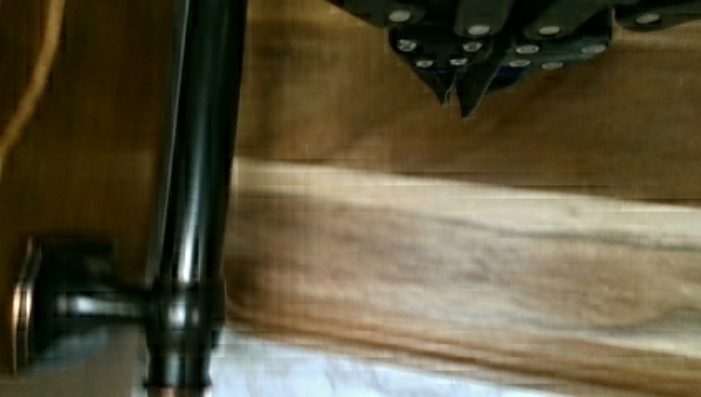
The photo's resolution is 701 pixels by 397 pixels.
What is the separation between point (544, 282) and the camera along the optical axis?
232mm

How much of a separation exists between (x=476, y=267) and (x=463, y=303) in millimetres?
18

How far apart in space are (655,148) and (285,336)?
193 mm

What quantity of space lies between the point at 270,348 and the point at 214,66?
0.468 feet

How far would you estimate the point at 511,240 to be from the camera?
9.26 inches

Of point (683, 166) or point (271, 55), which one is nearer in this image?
point (683, 166)

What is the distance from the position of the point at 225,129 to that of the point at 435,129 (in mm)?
101

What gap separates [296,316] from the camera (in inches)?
9.81

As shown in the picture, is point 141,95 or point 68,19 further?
point 141,95

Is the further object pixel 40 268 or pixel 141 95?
pixel 141 95

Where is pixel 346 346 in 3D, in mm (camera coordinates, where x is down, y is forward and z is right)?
(74, 245, -6)

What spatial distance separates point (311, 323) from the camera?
0.813 feet

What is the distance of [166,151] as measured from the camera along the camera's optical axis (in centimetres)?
26.1

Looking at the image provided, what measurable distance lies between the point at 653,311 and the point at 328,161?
0.16 m

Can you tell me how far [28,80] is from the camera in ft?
0.59

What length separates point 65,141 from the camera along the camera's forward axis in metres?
0.19

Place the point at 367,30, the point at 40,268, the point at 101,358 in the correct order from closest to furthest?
1. the point at 40,268
2. the point at 101,358
3. the point at 367,30

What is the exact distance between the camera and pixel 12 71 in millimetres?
174

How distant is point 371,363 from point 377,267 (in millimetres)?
47

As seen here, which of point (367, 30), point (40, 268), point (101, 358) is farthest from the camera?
point (367, 30)

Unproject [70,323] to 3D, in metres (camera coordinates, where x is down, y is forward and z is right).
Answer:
(0.046, 0.182, -0.103)

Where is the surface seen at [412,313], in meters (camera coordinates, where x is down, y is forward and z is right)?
(0.057, 0.241, 0.026)

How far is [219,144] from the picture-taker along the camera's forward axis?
7.55 inches
